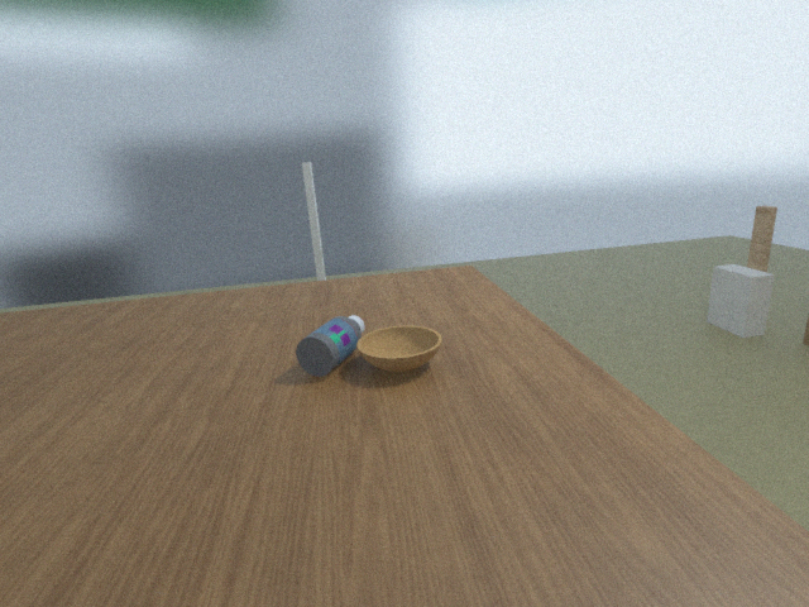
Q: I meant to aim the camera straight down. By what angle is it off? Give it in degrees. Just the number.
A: 73
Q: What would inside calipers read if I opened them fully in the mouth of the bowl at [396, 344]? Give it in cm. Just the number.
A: 10
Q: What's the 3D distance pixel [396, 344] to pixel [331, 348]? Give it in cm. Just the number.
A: 10
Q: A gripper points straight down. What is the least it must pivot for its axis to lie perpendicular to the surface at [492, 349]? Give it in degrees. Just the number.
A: 0
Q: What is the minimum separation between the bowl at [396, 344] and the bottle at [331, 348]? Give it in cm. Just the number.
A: 1
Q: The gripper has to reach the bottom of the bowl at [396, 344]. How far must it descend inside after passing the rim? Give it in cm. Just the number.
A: 3
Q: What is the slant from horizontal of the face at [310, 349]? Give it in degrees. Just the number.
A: 90
